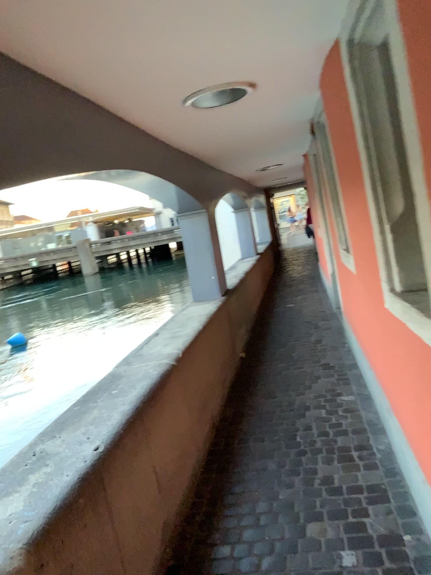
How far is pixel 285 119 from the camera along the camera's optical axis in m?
3.44

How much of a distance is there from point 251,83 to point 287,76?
7.1 inches

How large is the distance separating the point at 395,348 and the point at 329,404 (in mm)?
1249

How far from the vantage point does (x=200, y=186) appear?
13.7 feet

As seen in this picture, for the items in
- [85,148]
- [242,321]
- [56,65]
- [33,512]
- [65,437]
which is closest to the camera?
[33,512]

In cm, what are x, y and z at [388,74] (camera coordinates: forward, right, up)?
(174, 63, 75)

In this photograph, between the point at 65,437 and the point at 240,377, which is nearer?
the point at 65,437

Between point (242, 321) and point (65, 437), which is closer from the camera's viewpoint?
point (65, 437)

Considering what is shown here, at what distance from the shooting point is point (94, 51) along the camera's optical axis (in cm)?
163

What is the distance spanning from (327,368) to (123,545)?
261cm

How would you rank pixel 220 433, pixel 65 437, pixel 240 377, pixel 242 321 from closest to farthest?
pixel 65 437 < pixel 220 433 < pixel 240 377 < pixel 242 321

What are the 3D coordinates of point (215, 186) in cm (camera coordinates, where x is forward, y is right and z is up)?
(484, 1, 96)

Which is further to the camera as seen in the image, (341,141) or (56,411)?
(341,141)

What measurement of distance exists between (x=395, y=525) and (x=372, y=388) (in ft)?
4.45

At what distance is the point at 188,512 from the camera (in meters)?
2.36

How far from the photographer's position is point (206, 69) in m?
2.05

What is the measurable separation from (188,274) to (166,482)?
266 centimetres

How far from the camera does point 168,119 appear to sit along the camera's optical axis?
276 cm

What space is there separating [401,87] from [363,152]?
1.99 ft

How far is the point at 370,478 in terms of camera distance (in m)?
2.35

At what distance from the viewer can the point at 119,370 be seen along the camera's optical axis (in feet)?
8.64

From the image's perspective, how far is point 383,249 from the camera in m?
1.98

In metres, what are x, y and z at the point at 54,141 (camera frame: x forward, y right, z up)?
(1.74, -0.58, 0.51)
